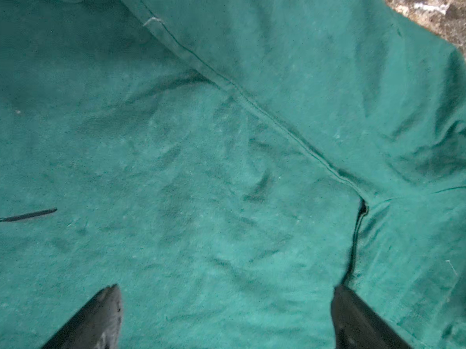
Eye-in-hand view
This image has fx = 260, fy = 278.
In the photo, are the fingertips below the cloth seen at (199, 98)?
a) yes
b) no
a
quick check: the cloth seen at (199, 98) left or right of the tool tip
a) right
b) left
b
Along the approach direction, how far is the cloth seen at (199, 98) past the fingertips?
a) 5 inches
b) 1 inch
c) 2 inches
a
